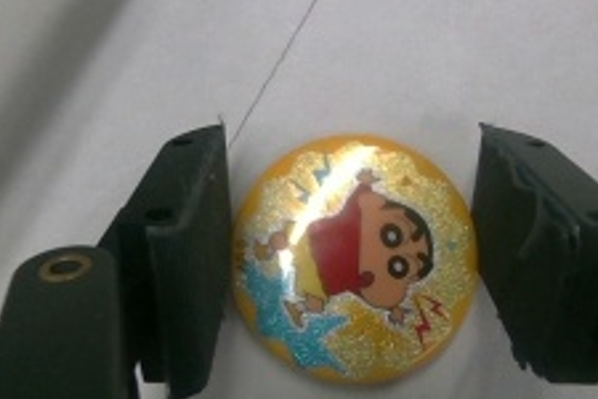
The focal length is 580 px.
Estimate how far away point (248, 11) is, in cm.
11.4
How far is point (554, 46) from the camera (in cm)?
11.3
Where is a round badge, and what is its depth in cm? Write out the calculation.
Location: (354, 251)
Edges: (354, 136), (354, 381)
Size in the image = 381 - 136 = 245 px
Physical size ≈ 4.0 cm
Depth = focal length * physical size / size in the image = 580 * 4.0 / 245 = 9.5 cm
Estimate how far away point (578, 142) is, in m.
0.11
